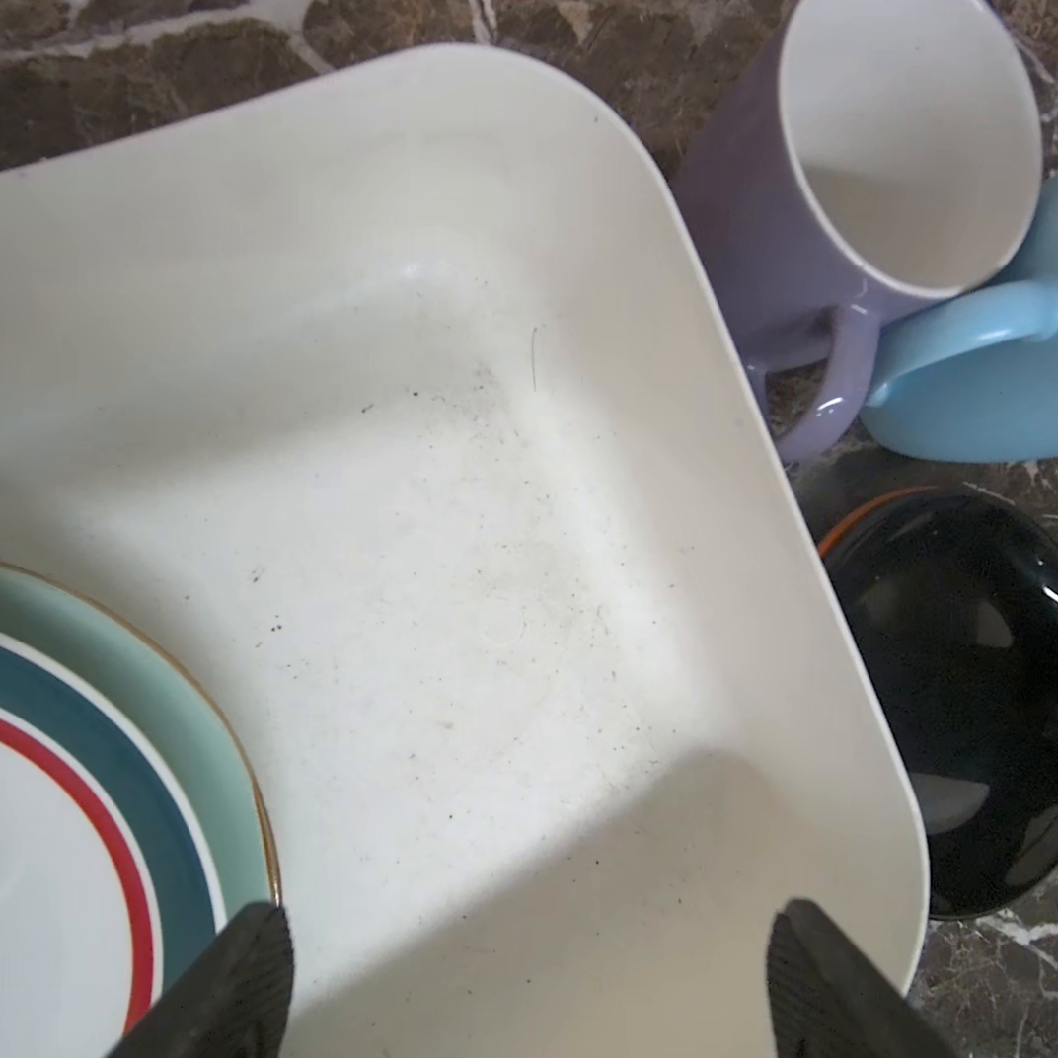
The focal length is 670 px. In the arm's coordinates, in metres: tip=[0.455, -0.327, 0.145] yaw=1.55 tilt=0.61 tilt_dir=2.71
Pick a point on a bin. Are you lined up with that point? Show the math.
Bin: pixel (409, 179)
Spot straight below the gripper: (416, 769)
Offset right in the image ~ -0.008 m
Offset up in the image ~ 0.163 m
Image right, in the arm's axes = (cos(yaw), sin(yaw)) = (cos(1.55), sin(1.55)) = (0.021, 1.000)
Image up, in the arm's axes = (-sin(yaw), cos(yaw)) = (-1.000, 0.021)
Move = offset right * image right + offset up * image up = -0.008 * (0.021, 1.000) + 0.163 * (-1.000, 0.021) = (-0.163, -0.005) m
New position = tip + move = (0.455, -0.327) + (-0.163, -0.005) = (0.292, -0.332) m
Distance to move = sqrt((-0.163)**2 + (-0.005)**2) = 0.163 m
Lined up (within 0.02 m)? 0.163 >= 0.02, so no
